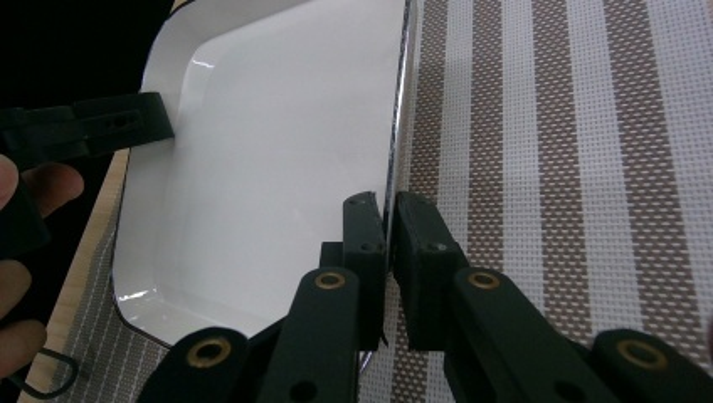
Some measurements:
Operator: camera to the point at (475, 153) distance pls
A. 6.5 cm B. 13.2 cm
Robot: B. 13.2 cm
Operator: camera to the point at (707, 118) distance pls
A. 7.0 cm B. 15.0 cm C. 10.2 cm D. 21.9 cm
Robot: C. 10.2 cm
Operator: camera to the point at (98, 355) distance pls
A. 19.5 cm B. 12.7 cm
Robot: A. 19.5 cm
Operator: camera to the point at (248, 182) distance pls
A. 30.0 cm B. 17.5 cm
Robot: B. 17.5 cm
